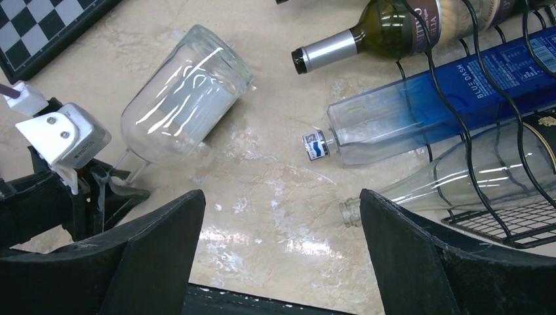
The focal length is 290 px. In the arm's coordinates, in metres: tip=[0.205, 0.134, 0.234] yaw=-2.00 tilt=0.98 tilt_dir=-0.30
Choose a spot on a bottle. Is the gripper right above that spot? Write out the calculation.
Bottle: pixel (397, 118)
Spot straight below the gripper: (314, 207)
Offset right in the picture ≈ 0.090 m
Offset up in the picture ≈ 0.089 m
Picture right, in the arm's axes = (cos(yaw), sin(yaw)) = (cos(-2.00), sin(-2.00)) = (-0.416, -0.909)
Picture up, in the arm's axes = (-sin(yaw), cos(yaw)) = (0.909, -0.416)
Move = offset right · picture right + offset up · picture up = 0.090 · (-0.416, -0.909) + 0.089 · (0.909, -0.416) = (0.043, -0.119) m
Goal = tip + move = (0.205, 0.134) + (0.043, -0.119) = (0.248, 0.015) m
Distance to move = √(0.043² + (-0.119)²) = 0.127 m
Lined up (within 0.02 m)? 0.127 ≥ 0.02, so no
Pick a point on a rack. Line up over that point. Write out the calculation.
Rack: pixel (520, 226)
Spot straight below the gripper: (314, 207)
Offset right in the picture ≈ 0.176 m
Offset up in the picture ≈ -0.015 m
Picture right, in the arm's axes = (cos(yaw), sin(yaw)) = (cos(-2.00), sin(-2.00)) = (-0.416, -0.909)
Picture up, in the arm's axes = (-sin(yaw), cos(yaw)) = (0.909, -0.416)
Move = offset right · picture right + offset up · picture up = 0.176 · (-0.416, -0.909) + (-0.015) · (0.909, -0.416) = (-0.087, -0.154) m
Goal = tip + move = (0.205, 0.134) + (-0.087, -0.154) = (0.118, -0.020) m
Distance to move = √((-0.087)² + (-0.154)²) = 0.177 m
Lined up to begin with (within 0.02 m)? 0.177 ≥ 0.02, so no
